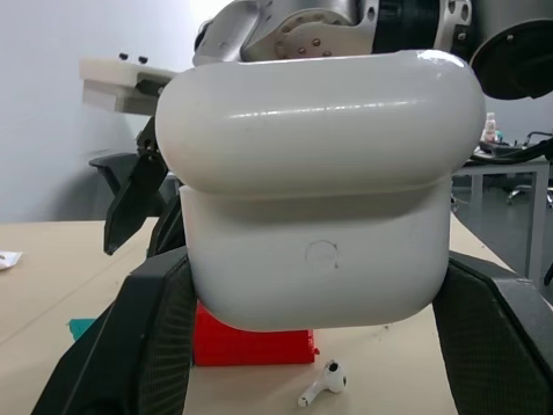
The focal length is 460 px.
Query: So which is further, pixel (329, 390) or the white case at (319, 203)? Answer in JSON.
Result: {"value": "pixel (329, 390)"}
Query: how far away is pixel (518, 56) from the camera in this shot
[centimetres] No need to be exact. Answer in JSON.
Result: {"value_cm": 26}
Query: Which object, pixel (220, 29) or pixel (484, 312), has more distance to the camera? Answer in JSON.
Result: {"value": "pixel (220, 29)"}
